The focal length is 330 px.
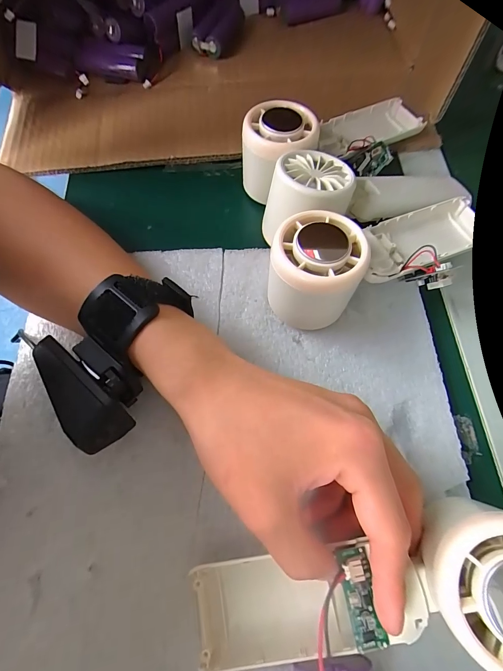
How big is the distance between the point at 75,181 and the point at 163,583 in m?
0.311

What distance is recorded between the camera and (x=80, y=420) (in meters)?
0.166

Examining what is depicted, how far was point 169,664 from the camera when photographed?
0.159m

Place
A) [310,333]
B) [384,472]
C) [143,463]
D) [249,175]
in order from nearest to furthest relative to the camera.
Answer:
[384,472] → [143,463] → [310,333] → [249,175]

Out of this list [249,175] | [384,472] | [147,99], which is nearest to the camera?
[384,472]

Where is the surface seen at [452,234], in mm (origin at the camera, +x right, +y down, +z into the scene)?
(155, -78, 252)

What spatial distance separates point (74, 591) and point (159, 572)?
0.044 metres

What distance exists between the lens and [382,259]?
8.30 inches

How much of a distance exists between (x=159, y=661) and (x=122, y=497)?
0.253 ft

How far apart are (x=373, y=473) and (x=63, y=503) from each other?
169mm

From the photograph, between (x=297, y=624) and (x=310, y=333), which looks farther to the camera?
(x=310, y=333)

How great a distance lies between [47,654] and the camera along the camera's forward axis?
0.160m

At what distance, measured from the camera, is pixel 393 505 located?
130 millimetres

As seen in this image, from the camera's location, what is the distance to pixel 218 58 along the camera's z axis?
342 millimetres

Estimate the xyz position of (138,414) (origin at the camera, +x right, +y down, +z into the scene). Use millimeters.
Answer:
(-71, 49, 205)

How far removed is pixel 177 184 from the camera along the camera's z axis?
0.951 ft

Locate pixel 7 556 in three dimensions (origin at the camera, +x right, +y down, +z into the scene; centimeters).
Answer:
(-13.1, 11.9, 17.6)

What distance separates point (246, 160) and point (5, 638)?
0.322 m

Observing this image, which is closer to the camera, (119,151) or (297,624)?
(297,624)

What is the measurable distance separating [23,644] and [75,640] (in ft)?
0.081

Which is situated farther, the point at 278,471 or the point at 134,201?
the point at 134,201

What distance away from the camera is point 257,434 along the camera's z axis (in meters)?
0.137

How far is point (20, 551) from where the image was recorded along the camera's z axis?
0.578ft
